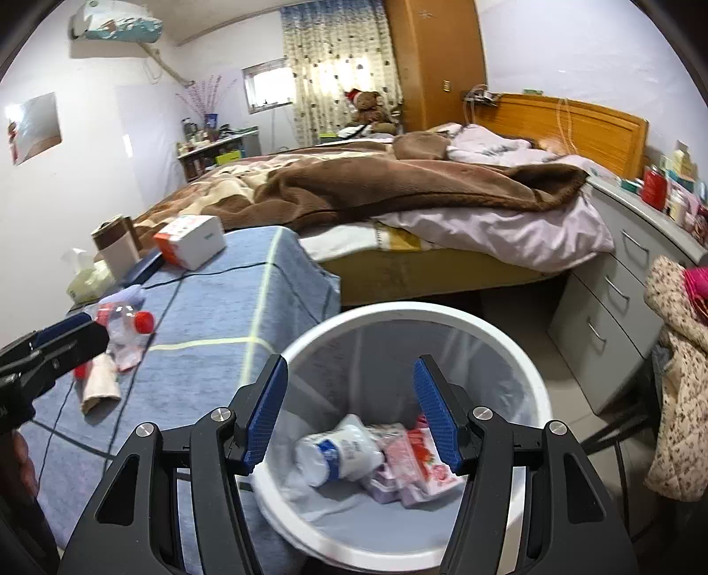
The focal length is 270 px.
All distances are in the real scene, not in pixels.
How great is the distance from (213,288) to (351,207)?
448 mm

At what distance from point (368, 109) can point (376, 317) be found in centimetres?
252.8

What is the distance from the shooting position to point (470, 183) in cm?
60.4

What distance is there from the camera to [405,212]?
628mm

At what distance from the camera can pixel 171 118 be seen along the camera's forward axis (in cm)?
176.7

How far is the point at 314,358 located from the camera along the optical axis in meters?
0.262

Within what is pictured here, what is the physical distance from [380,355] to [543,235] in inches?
21.57

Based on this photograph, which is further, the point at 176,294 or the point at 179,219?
the point at 179,219

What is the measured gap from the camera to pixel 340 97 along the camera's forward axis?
2.096 metres

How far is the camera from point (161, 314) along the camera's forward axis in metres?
0.333

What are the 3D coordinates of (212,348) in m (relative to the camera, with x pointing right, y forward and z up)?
(-0.146, 0.267, -0.059)

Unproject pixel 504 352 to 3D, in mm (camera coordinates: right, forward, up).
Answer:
(142, 213, -53)

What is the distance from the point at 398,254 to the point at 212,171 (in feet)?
5.135

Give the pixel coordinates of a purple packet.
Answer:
(390,482)

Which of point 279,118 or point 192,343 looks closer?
point 192,343

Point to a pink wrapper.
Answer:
(425, 460)

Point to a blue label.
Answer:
[329, 460]

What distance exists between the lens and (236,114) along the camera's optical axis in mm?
2150

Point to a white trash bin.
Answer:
(421,310)

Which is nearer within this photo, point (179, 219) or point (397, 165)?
point (179, 219)

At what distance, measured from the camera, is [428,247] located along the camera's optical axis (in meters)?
0.624
